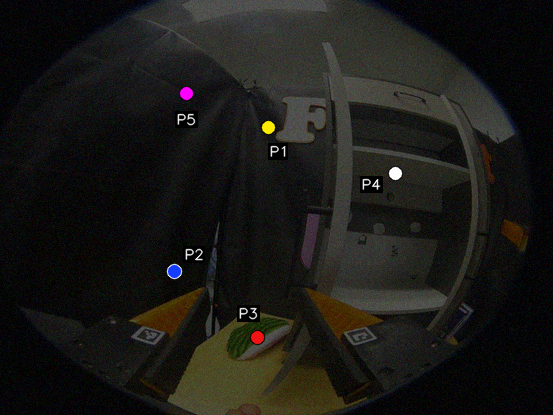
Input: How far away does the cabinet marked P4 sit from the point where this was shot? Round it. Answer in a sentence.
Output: The cabinet marked P4 sits 49 cm from the camera.
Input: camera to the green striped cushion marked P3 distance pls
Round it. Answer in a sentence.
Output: In this image, the depth of the green striped cushion marked P3 is roughly 42 cm.
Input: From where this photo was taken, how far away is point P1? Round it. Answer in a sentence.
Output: From the lens, point P1 is about 81 cm away.
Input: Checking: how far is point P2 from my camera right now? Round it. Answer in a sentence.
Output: The depth of point P2 is 49 cm.
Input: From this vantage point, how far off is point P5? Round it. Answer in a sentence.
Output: The range from the camera to point P5 is 44 cm.
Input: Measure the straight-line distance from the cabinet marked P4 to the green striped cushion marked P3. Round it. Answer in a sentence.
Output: The distance of the cabinet marked P4 from the green striped cushion marked P3 is about 71 cm.
